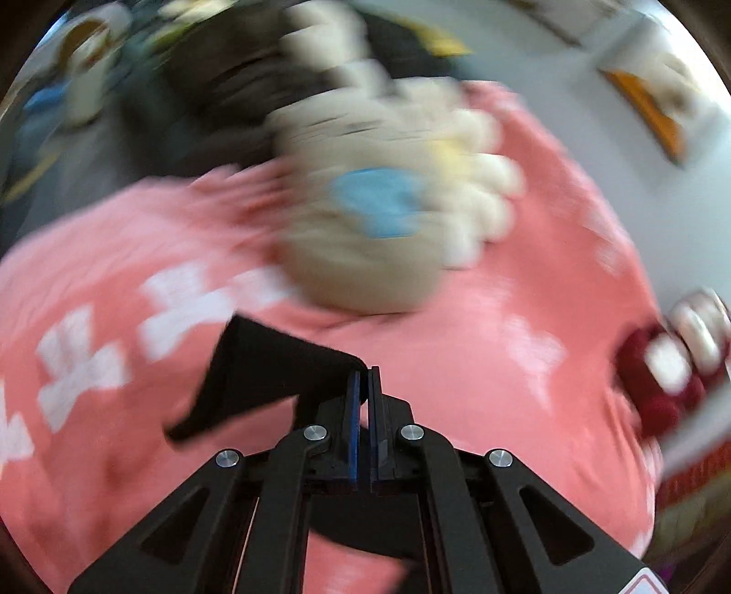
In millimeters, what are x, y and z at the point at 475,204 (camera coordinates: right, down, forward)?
(293, -278, 695)

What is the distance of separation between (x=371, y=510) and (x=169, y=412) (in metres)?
0.214

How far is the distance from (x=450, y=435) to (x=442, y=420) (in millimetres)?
24

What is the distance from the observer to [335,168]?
1.177 feet

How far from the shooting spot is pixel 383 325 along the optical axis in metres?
0.413

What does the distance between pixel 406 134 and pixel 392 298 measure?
0.868 feet

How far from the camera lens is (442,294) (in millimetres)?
580

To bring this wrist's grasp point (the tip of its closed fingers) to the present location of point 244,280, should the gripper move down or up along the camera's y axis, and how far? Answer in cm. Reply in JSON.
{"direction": "up", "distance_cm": 7.0}

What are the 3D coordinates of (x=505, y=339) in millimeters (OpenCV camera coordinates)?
(339, 81, 638)

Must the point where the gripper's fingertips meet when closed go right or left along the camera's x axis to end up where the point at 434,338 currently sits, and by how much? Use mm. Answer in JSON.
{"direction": "right", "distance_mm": 110}

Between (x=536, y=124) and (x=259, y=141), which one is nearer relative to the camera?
(x=259, y=141)

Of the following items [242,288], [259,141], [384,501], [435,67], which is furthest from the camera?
[435,67]

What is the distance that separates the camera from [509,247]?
76.2cm

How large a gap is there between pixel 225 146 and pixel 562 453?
1.002 m

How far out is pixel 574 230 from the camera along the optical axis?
714 mm

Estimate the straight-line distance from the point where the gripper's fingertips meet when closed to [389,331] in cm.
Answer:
28.2

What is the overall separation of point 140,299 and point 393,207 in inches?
13.09

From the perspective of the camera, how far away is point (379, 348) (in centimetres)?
38.0

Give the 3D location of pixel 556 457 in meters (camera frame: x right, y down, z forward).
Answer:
(0.453, 0.360, 0.495)

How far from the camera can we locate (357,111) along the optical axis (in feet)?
1.206

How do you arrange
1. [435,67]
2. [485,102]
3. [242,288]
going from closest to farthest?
[242,288] → [435,67] → [485,102]

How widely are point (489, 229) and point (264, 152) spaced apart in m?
0.605

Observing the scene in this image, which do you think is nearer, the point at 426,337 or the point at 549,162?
the point at 426,337

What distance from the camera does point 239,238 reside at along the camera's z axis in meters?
0.413

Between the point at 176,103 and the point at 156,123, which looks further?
the point at 156,123

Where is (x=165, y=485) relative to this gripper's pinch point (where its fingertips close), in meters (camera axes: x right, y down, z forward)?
(-0.176, 0.121, 0.031)

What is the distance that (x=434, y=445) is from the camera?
0.070m
